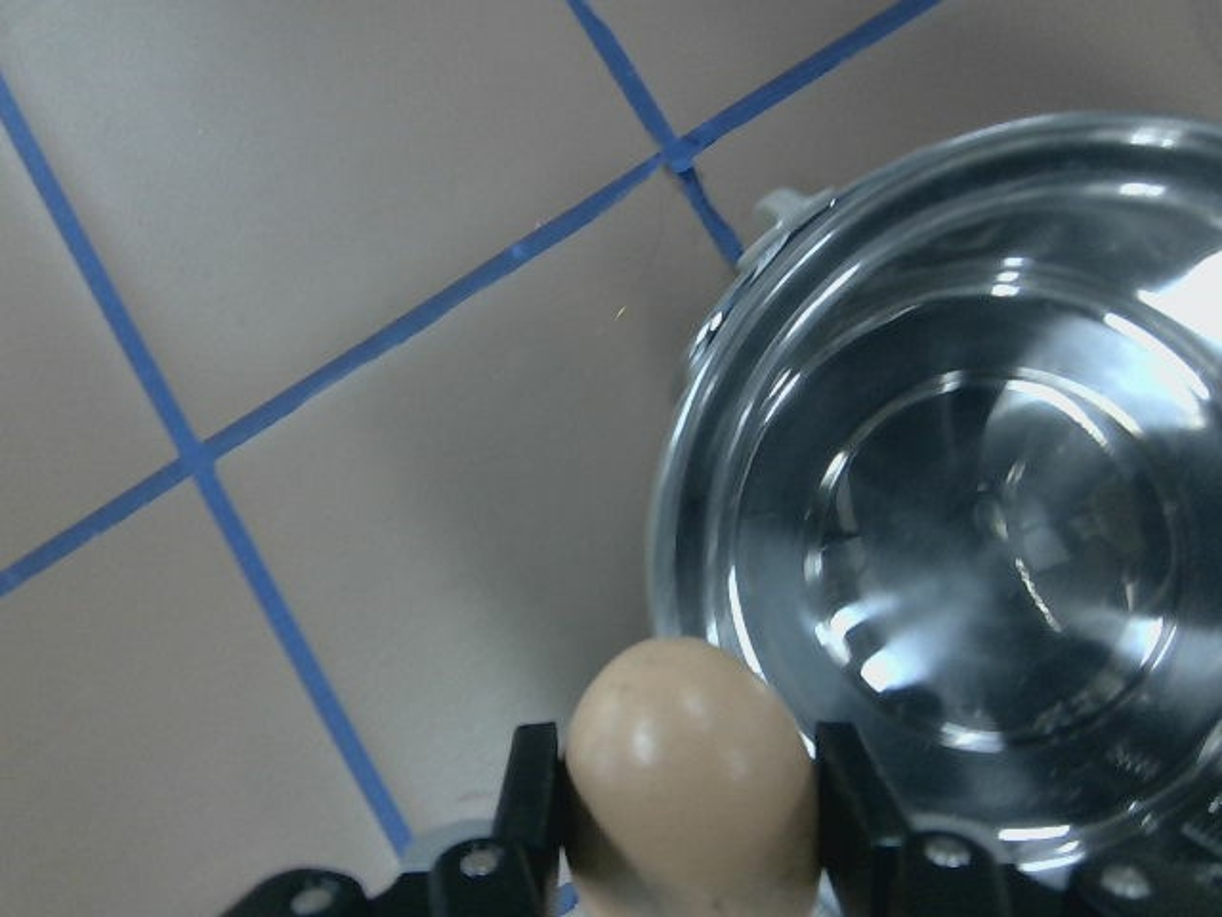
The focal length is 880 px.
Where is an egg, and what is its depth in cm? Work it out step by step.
Position in the image: (690, 765)
Edge pixels: (569, 777), (814, 777)
Apparent span = 814 - 569 = 245 px
Physical span ≈ 3.8 cm
Distance = focal length × physical span / apparent span = 880 × 3.8 / 245 = 13.6 cm
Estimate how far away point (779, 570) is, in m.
0.304
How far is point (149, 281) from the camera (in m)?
0.382
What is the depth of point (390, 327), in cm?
37.1
